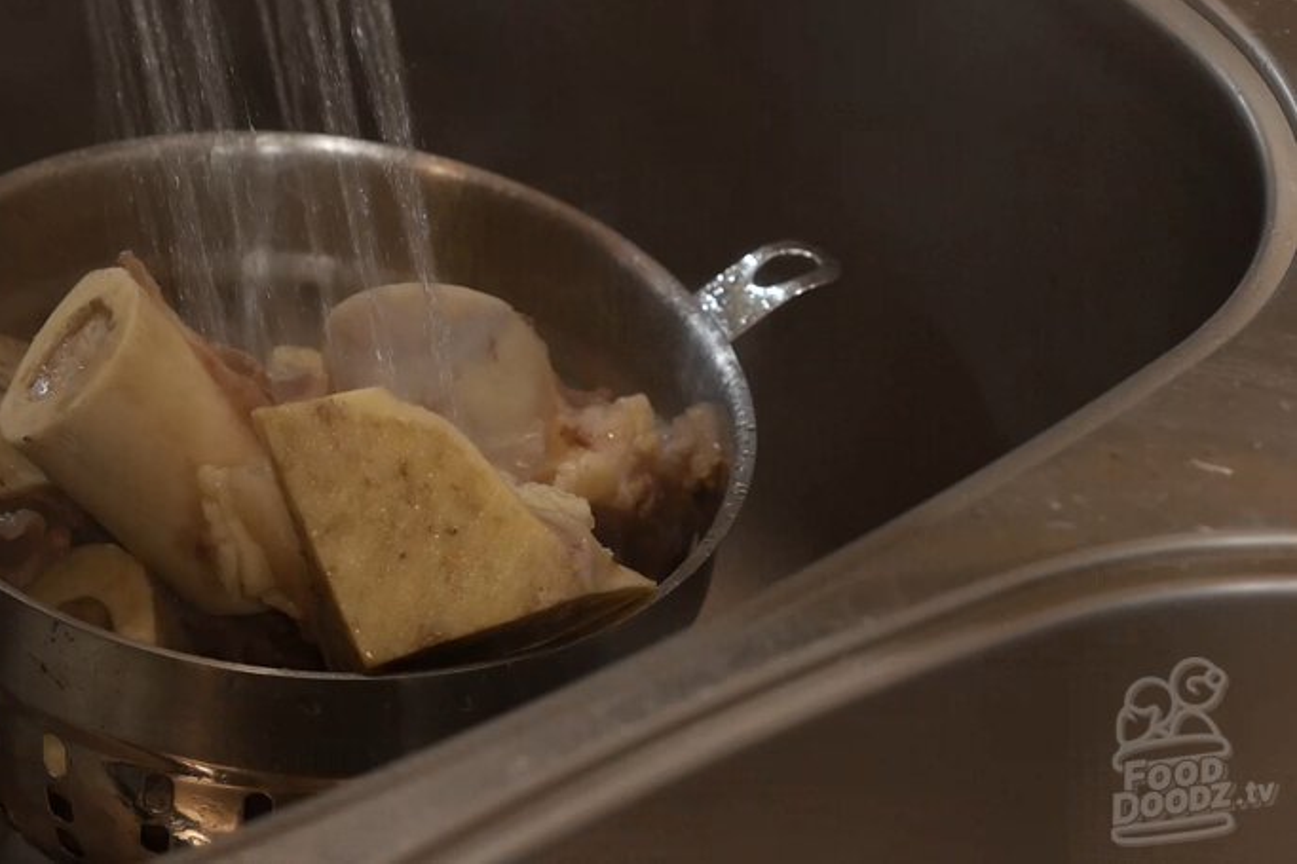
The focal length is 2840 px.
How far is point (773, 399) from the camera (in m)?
0.86
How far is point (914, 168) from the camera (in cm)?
80.3
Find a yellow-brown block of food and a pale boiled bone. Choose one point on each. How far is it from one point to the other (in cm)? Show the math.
Yellow-brown block of food: at (420, 530), depth: about 61.1 cm
Pale boiled bone: at (143, 435), depth: about 63.6 cm
Gap in the image plane: about 6.5 cm
Depth gap = 63.6 - 61.1 = 2.5 cm
Straight-line distance = sqrt(gap in the image plane^2 + depth gap^2) = sqrt(6.5^2 + 2.5^2) = 7.0 cm
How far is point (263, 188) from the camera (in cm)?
74.6
